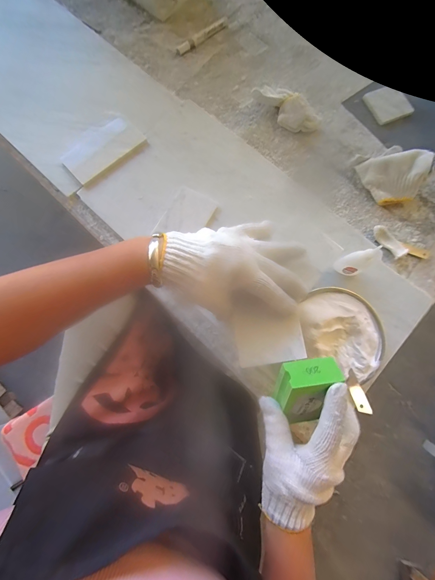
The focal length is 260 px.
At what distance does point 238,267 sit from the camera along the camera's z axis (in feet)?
0.86

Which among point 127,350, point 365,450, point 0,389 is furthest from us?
point 365,450

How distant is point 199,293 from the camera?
0.28 m

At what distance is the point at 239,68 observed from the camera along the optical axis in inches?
22.12

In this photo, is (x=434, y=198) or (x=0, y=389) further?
(x=0, y=389)

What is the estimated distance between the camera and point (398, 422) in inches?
47.88

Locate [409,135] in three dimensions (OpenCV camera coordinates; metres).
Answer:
(0.392, -0.315, 0.523)

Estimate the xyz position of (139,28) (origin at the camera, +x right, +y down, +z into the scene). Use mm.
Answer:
(-177, -594, 582)

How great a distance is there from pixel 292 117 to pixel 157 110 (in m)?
0.27

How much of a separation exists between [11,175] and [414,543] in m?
2.57

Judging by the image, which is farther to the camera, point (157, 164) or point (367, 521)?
point (367, 521)

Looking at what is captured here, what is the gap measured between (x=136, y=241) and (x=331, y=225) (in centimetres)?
36.8

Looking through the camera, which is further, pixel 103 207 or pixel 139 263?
pixel 103 207

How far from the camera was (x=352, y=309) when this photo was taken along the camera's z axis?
393mm

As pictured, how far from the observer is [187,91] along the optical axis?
54.0 centimetres

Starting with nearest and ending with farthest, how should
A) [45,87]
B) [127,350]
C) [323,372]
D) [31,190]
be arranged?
[323,372]
[127,350]
[45,87]
[31,190]

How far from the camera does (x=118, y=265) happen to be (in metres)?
0.25

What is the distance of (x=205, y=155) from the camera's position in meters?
0.51

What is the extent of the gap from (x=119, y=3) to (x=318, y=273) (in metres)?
0.78

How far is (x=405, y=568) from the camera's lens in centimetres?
101.3

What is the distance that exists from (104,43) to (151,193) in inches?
15.23

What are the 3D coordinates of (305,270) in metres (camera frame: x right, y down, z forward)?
(0.107, -0.023, 0.311)

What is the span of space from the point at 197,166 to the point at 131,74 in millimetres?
257
